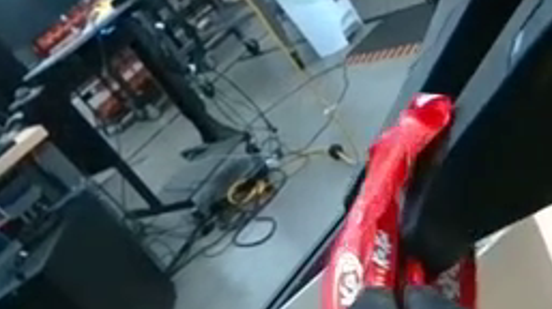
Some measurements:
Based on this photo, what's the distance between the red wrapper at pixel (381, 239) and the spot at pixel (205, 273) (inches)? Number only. 116.0
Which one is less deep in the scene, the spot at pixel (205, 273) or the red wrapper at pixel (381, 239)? red wrapper at pixel (381, 239)
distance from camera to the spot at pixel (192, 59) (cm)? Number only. 462.5
